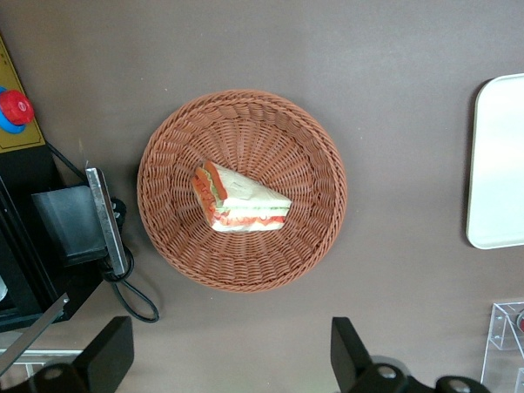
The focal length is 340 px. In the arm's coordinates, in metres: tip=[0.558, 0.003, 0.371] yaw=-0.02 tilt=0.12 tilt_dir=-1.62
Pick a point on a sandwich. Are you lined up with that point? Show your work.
Sandwich: pixel (240, 200)
Spot straight below the gripper: (249, 191)
Gap right in the image ~ -0.011 m
Gap up in the image ~ -0.004 m
Image right, in the arm's axes = (cos(yaw), sin(yaw)) = (cos(-0.02), sin(-0.02)) = (1.000, -0.020)
Image up, in the arm's axes = (-sin(yaw), cos(yaw)) = (0.020, 1.000)
Move = gap right * image right + gap up * image up = -0.011 * (1.000, -0.020) + (-0.004) * (0.020, 1.000) = (-0.011, -0.004) m
Target = tip + move = (0.558, 0.003) + (-0.011, -0.004) = (0.547, -0.001) m
Distance to move = sqrt((-0.011)**2 + (-0.004)**2) = 0.012 m
Lined up (within 0.02 m)? 0.012 < 0.02, so yes
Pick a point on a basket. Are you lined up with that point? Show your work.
Basket: pixel (313, 219)
Spot straight below the gripper: (249, 191)
Gap right in the image ~ 0.095 m
Gap up in the image ~ -0.060 m
Image right, in the arm's axes = (cos(yaw), sin(yaw)) = (cos(-0.02), sin(-0.02)) = (1.000, -0.020)
Image up, in the arm's axes = (-sin(yaw), cos(yaw)) = (0.020, 1.000)
Move = gap right * image right + gap up * image up = 0.095 * (1.000, -0.020) + (-0.060) * (0.020, 1.000) = (0.094, -0.062) m
Target = tip + move = (0.558, 0.003) + (0.094, -0.062) = (0.652, -0.059) m
Distance to move = sqrt(0.094**2 + (-0.062)**2) = 0.113 m
Lined up (within 0.02 m)? 0.113 >= 0.02, so no
